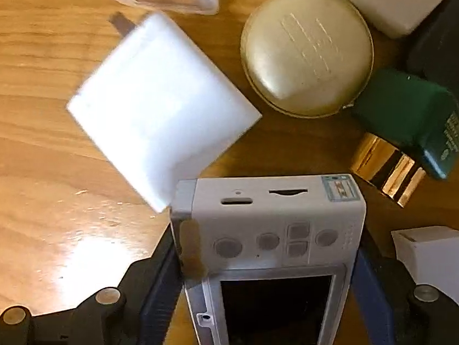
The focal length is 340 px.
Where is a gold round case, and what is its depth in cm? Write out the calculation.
Location: (307, 49)
Endpoints: (262, 3), (353, 100)
Apparent span = sqrt((353 - 262)**2 + (100 - 3)**2) = 133 px
Actual span ~ 5.1 cm
Distance = focal length * actual span / apparent span = 340 * 5.1 / 133 = 13.0 cm
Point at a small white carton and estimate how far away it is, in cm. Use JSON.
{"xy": [449, 259], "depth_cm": 12.6}
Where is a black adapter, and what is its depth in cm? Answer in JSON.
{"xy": [454, 45], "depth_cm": 11.6}
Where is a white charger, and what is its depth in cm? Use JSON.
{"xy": [161, 100], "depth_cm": 10.9}
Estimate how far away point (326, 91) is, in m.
0.124
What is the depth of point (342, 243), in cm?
9.7
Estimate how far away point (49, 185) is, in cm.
14.0
